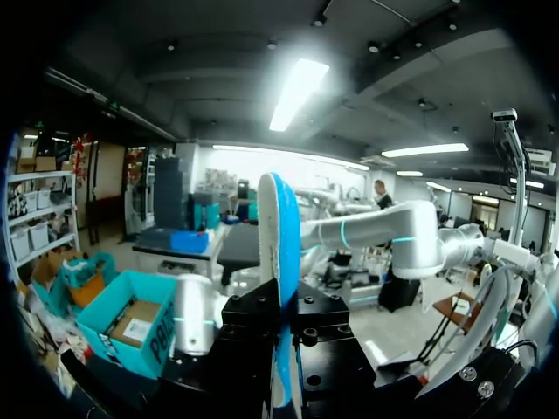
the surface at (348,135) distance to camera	431.7 centimeters
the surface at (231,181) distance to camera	540.6 centimeters
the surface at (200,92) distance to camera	285.9 centimeters
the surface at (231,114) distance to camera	404.3 centimeters
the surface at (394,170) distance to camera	544.9 centimeters
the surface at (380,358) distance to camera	107.6 centimeters
